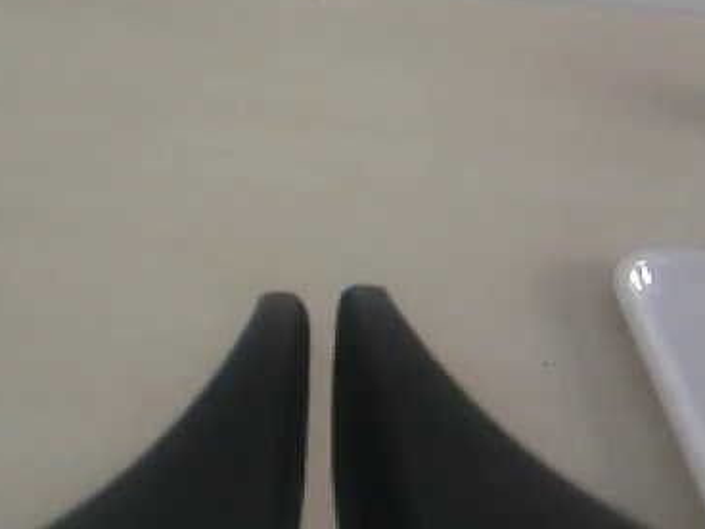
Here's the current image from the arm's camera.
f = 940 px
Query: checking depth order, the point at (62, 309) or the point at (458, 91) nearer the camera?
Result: Looks like the point at (62, 309).
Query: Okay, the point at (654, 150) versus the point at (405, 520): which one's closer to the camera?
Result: The point at (405, 520) is closer to the camera.
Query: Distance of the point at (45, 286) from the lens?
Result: Roughly 39.3 centimeters from the viewpoint.
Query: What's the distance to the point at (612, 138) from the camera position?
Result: The camera is 54.0 centimeters from the point at (612, 138).
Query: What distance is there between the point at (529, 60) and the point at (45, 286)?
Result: 35.5 centimeters
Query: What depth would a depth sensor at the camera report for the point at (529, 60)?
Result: Roughly 60.8 centimeters from the viewpoint.
